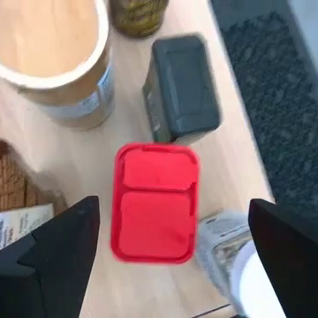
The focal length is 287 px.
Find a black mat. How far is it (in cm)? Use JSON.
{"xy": [289, 115], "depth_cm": 59.6}
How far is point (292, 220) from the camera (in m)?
0.085
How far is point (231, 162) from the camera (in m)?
0.243
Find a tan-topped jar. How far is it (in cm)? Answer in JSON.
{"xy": [46, 44], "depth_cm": 12.8}
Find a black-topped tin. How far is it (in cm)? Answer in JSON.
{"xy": [183, 84], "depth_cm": 16.1}
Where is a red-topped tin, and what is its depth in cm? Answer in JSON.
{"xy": [155, 203], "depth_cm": 13.5}
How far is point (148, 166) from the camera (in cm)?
13.7
